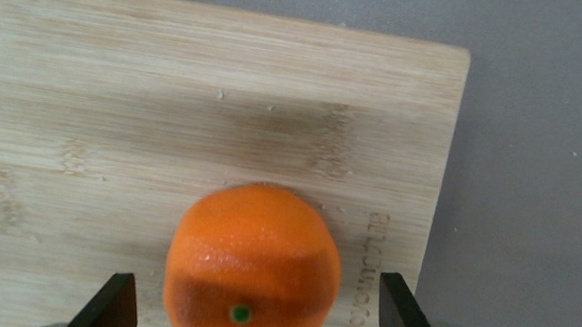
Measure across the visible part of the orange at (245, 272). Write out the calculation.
True size: about 7.0 cm
Endpoints: (171, 242), (331, 308)
Size in pixels = sqrt((331 - 171)^2 + (308 - 242)^2) = 173 px
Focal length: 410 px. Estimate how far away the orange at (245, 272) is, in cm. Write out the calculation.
Depth = focal length * true size / size in pixels = 410 * 7.0 / 173 = 16.6 cm
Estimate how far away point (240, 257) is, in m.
0.152
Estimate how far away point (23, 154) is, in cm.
20.0
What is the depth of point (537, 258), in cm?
21.9
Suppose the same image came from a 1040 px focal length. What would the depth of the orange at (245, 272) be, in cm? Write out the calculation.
Depth = focal length * true size / size in pixels = 1040 * 7.0 / 173 = 42.1 cm
